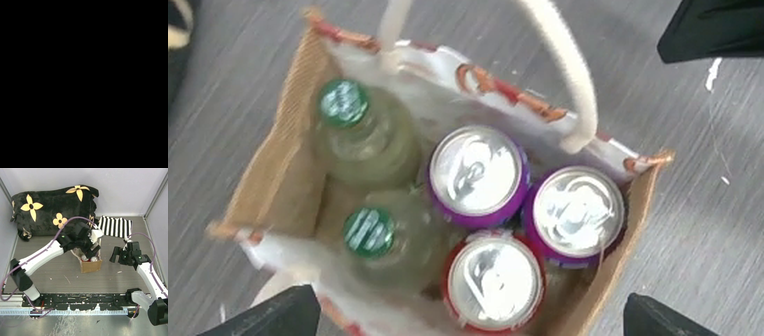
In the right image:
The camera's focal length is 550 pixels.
Along the tool axis, the red can at column 494, row 280 sits beyond the tool tip by ten centimetres.
Relative to the end effector, the red can at column 494, row 280 falls on the right.
